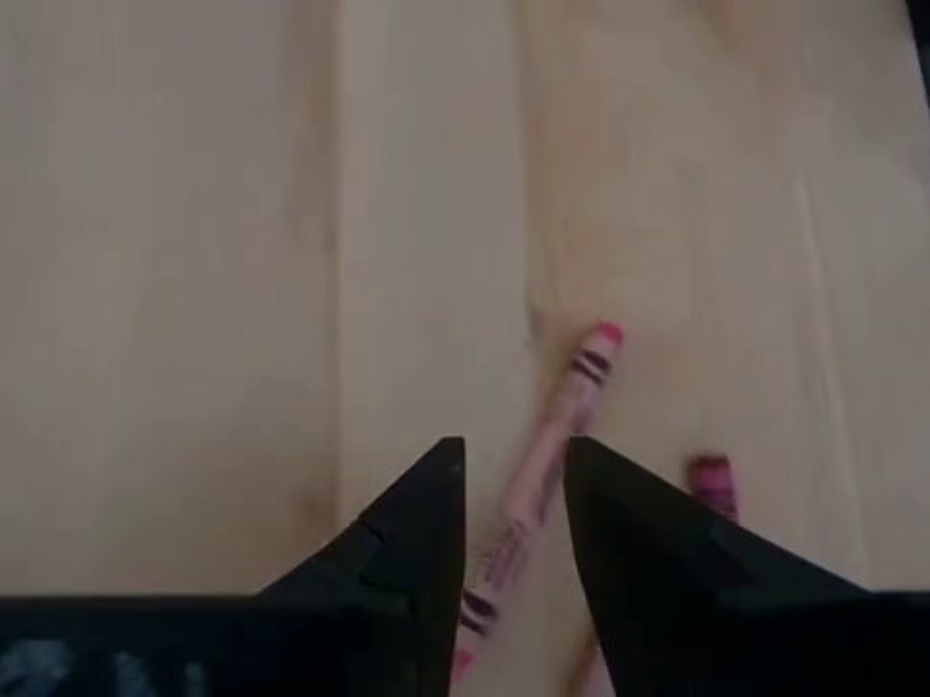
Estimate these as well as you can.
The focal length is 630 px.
1. how far sideways is the pink crayon at (545, 436) from the tool tip
[metres] Answer in a sentence.
To line the gripper up with the pink crayon at (545, 436), it needs to move 0.009 meters right.
2. Looking down the gripper's axis, how far ahead of the tips is the pink crayon at (545, 436)? [metres] Answer in a sentence.
Depth-wise, along the approach, the pink crayon at (545, 436) lies in front of the fingers by 0.038 meters.
